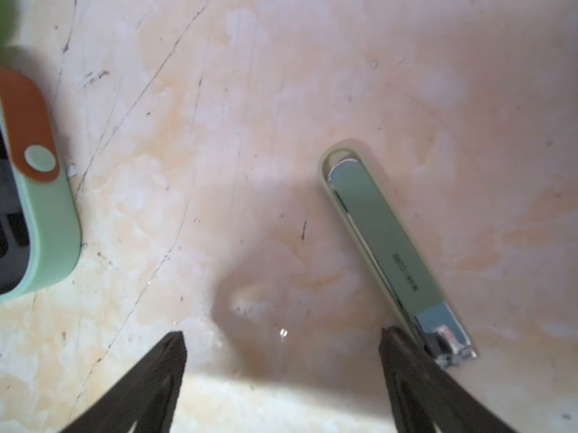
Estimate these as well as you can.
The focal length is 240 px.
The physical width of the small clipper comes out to 0.018 m.
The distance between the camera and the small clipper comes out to 0.094 m.
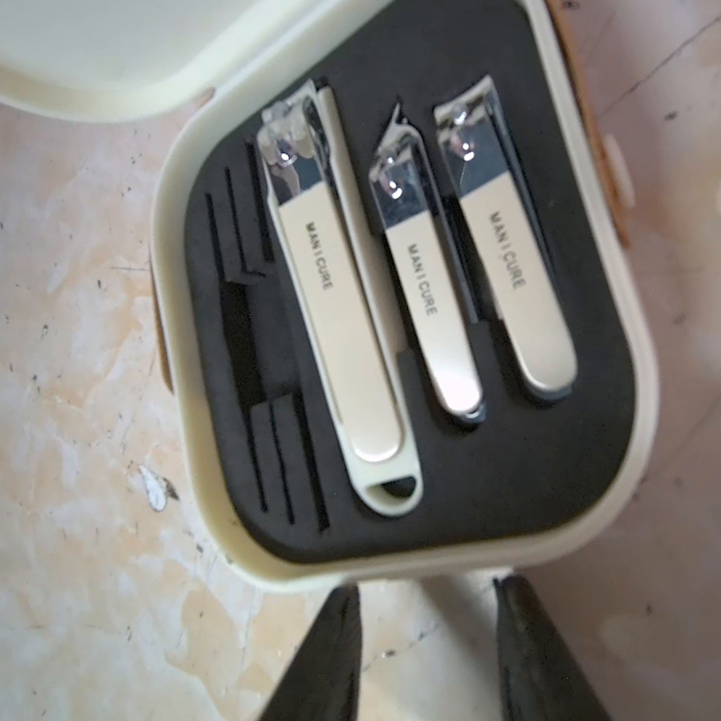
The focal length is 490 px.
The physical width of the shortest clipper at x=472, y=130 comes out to 0.010 m.
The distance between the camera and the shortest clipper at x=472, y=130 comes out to 0.090 m.
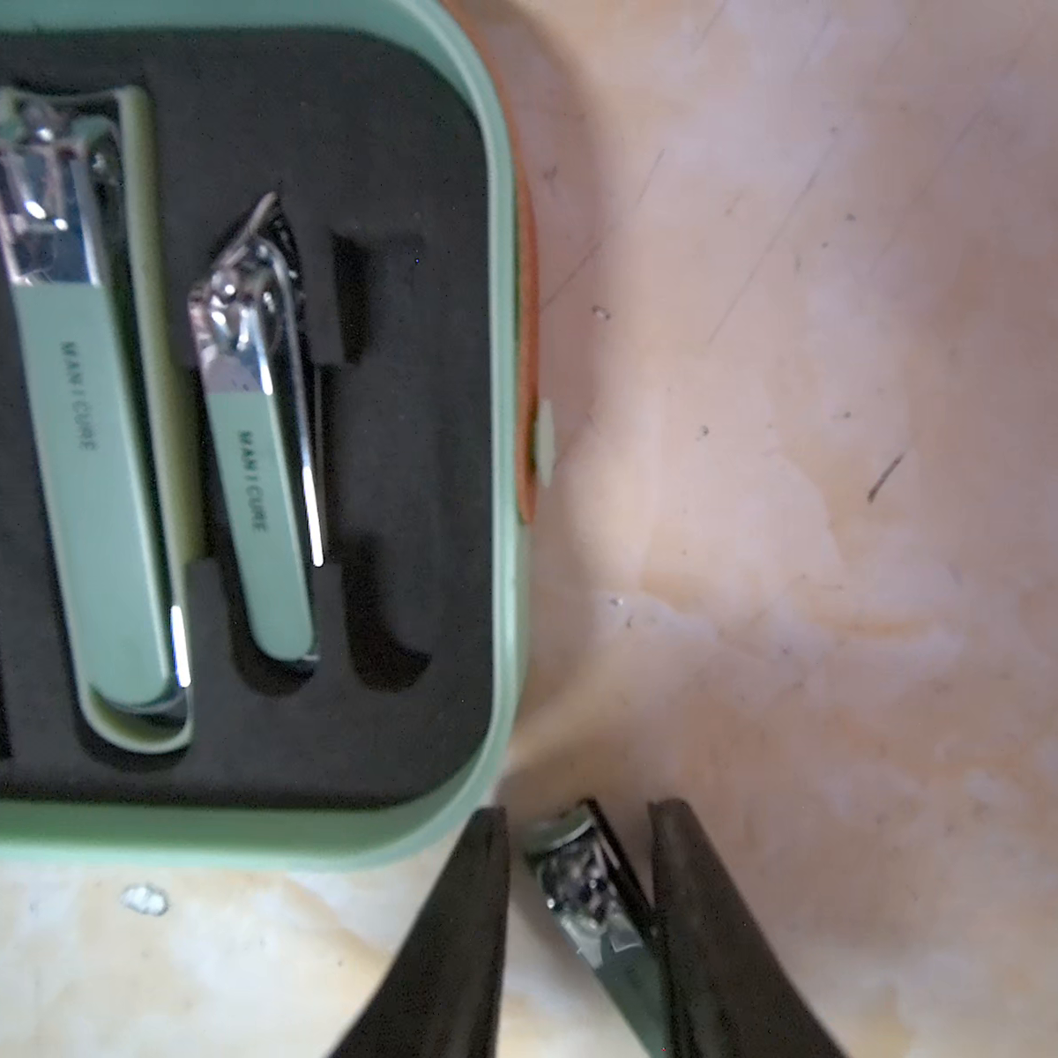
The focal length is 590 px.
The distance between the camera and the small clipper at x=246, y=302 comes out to 0.081 m.
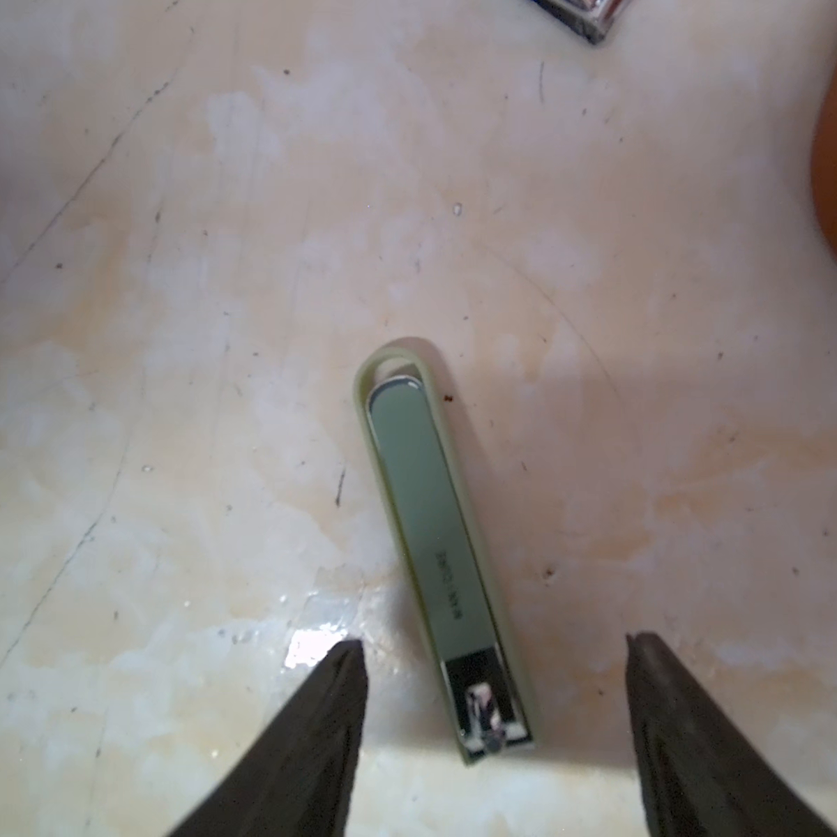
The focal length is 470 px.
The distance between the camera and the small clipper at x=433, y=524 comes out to 0.110 m.
